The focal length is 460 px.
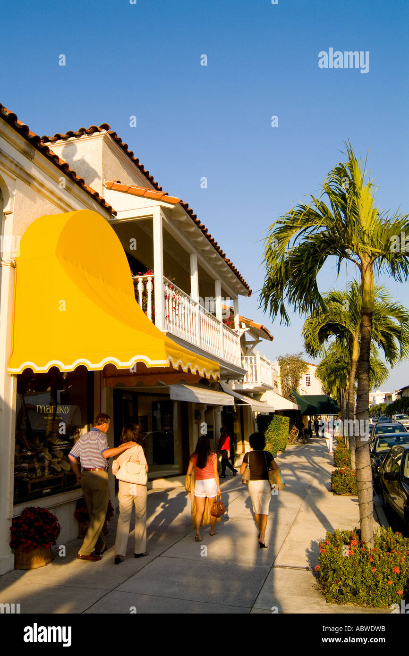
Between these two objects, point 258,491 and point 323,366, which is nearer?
point 258,491

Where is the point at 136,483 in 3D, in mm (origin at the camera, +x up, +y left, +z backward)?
(-2085, 917, -6180)

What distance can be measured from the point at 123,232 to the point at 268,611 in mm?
8742

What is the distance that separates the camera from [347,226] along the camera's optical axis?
5.86m

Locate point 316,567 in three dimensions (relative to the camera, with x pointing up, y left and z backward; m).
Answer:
(-2.64, -1.24, -5.08)

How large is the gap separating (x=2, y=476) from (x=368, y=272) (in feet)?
17.3

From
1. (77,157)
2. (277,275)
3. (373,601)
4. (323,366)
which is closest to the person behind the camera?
(373,601)

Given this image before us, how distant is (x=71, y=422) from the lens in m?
7.75

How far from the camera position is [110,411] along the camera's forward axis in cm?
930

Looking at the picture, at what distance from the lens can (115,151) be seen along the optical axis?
11.2m

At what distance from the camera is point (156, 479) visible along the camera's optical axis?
12672 millimetres

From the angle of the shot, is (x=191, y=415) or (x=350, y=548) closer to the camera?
(x=350, y=548)

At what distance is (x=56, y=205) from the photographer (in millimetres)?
7488

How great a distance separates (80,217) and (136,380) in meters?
2.98

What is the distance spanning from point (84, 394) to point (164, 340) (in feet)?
9.91

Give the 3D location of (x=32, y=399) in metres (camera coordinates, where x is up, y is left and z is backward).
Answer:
(-1.06, 2.54, -6.79)

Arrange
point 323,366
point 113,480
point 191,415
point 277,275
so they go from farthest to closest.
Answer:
point 323,366, point 191,415, point 113,480, point 277,275

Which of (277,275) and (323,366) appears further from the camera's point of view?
(323,366)

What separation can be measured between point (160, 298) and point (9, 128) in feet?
13.1

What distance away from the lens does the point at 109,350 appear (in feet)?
18.7

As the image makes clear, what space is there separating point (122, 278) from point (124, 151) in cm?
498

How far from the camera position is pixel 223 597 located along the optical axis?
16.0 feet

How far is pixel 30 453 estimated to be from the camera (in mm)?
6676
